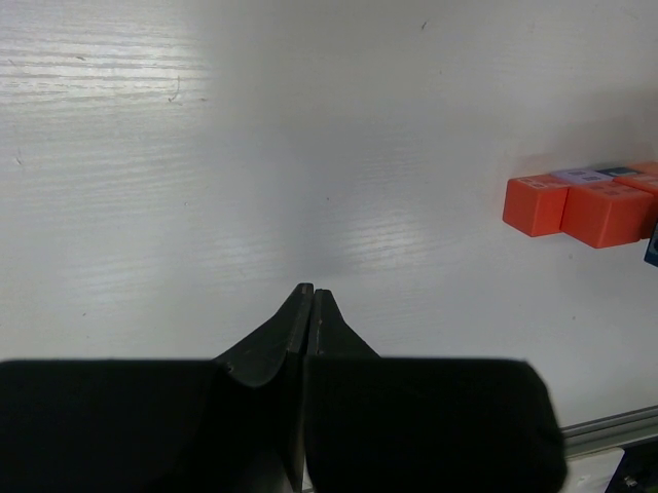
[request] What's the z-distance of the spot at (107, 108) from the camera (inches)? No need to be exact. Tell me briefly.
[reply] 8 in, roughly.
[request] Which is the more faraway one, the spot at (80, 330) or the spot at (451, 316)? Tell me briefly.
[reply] Farther: the spot at (451, 316)
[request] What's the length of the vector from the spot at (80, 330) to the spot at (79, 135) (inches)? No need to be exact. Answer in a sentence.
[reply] My estimate is 4 in.
